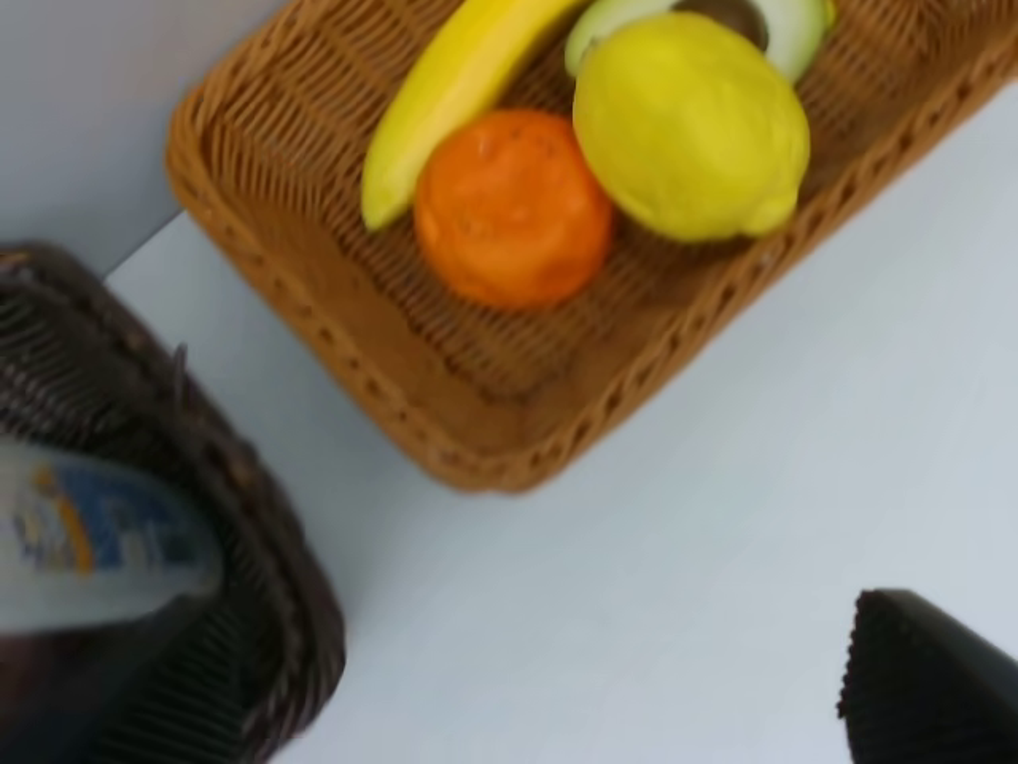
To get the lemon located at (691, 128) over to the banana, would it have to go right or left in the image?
Left.
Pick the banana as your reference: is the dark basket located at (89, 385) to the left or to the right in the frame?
Left.
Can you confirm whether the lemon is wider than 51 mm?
Yes.
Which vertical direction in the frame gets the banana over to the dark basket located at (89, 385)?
Down.
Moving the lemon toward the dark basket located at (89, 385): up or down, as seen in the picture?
Down.
